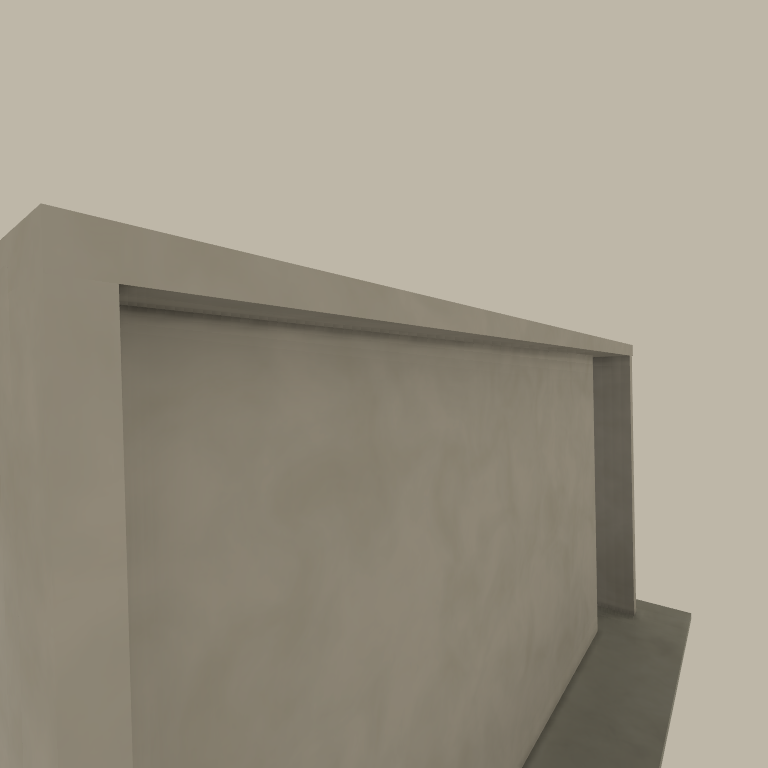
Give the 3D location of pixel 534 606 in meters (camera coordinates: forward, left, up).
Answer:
(2.658, -0.900, -1.331)

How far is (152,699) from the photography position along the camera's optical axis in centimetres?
94.2

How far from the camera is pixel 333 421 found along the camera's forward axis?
1.368m

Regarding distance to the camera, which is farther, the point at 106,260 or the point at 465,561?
the point at 465,561

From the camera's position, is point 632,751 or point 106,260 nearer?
point 106,260

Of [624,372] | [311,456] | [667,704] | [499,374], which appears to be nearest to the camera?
[311,456]

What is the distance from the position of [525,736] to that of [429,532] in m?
1.714

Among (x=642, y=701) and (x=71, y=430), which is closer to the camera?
(x=71, y=430)

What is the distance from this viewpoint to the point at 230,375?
109.4 cm

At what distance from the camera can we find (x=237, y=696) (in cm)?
110.0

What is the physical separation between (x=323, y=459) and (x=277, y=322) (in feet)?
1.402

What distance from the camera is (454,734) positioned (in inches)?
75.34

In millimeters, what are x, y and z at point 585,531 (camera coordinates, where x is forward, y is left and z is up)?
(3532, -1601, -1172)

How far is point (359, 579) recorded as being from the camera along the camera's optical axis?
145.3 centimetres

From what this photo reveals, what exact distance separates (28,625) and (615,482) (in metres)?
4.342

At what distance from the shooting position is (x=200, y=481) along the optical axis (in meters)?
1.031

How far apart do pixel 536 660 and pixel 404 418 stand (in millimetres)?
2024

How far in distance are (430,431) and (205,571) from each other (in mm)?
998

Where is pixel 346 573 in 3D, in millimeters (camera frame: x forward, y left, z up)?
(1406, 119, -599)

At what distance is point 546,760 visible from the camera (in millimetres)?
2525

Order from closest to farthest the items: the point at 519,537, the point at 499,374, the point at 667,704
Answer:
the point at 499,374, the point at 519,537, the point at 667,704

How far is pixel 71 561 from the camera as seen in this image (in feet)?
2.172

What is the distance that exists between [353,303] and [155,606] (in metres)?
0.822
